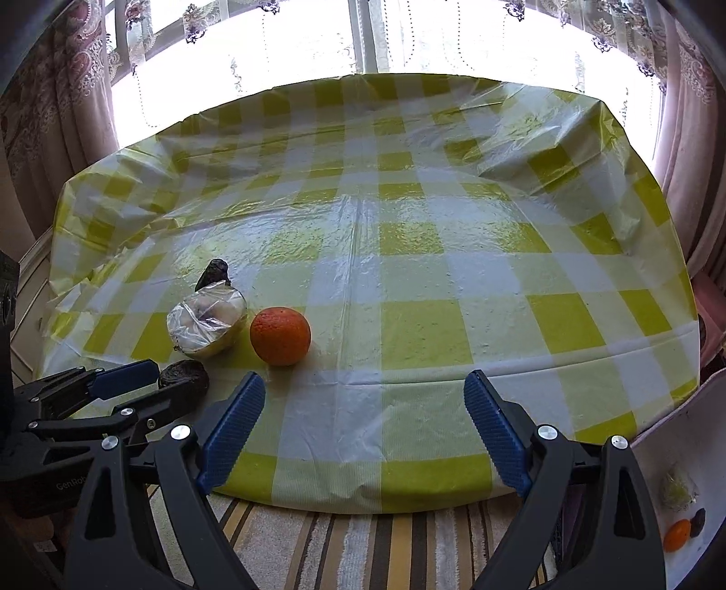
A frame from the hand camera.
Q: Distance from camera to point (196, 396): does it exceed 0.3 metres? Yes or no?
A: No
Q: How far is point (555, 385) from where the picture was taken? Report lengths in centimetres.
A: 13.9 centimetres
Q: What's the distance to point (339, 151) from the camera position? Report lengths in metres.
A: 0.446 metres
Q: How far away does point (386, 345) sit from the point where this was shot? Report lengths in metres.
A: 0.176 metres
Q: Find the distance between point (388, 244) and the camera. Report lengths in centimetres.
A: 25.3 centimetres
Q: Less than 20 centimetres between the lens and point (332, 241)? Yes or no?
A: No
